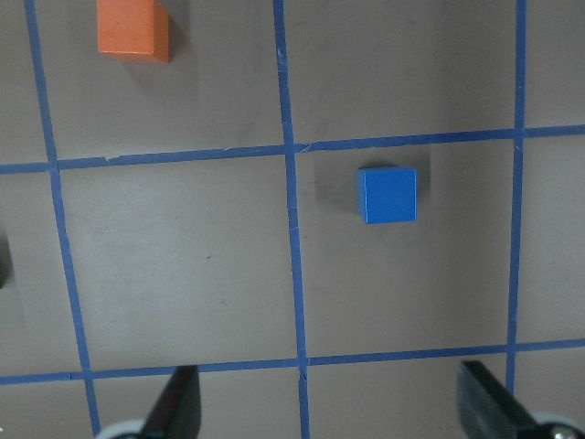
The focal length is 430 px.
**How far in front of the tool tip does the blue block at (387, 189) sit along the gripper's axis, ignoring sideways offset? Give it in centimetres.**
24.4 centimetres

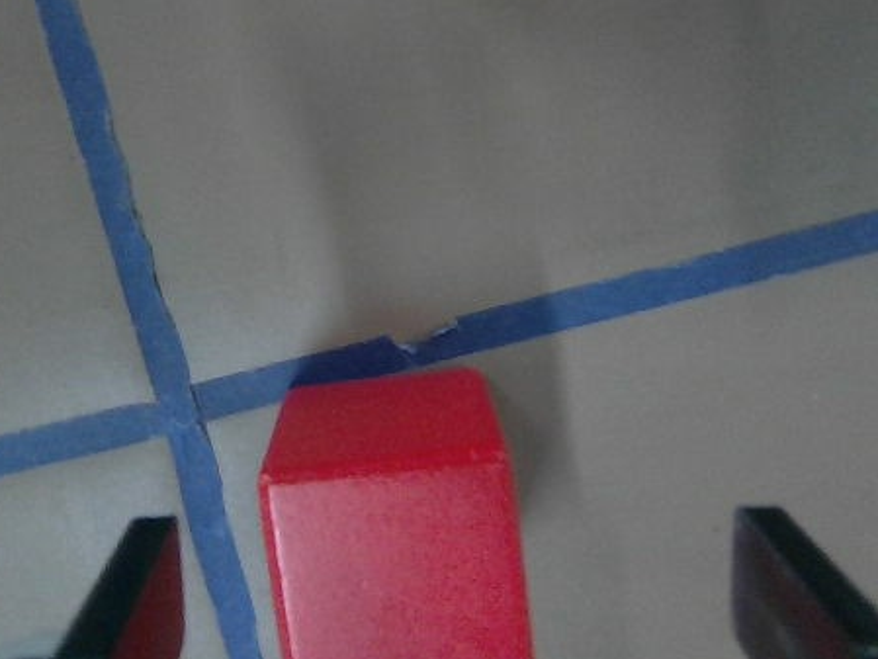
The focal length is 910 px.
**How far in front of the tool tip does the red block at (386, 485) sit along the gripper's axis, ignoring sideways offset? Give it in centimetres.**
1.1 centimetres

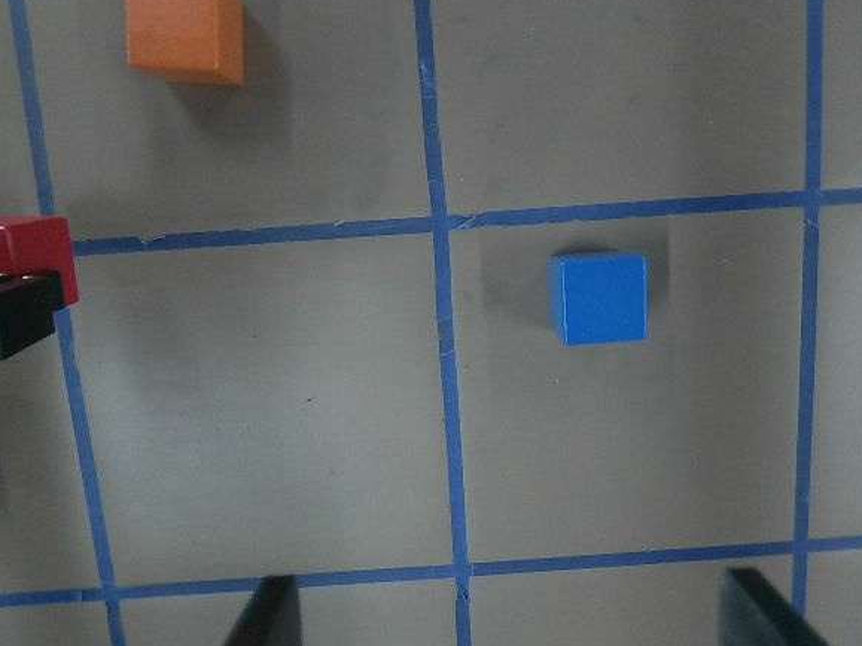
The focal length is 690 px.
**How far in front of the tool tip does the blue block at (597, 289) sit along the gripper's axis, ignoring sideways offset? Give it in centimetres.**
24.5 centimetres

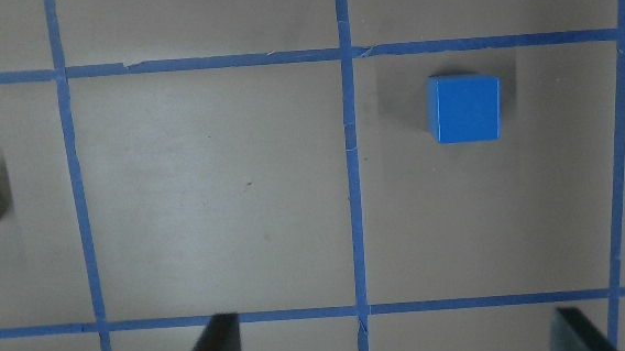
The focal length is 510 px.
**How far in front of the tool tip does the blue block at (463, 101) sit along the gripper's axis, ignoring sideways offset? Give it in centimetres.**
24.3 centimetres

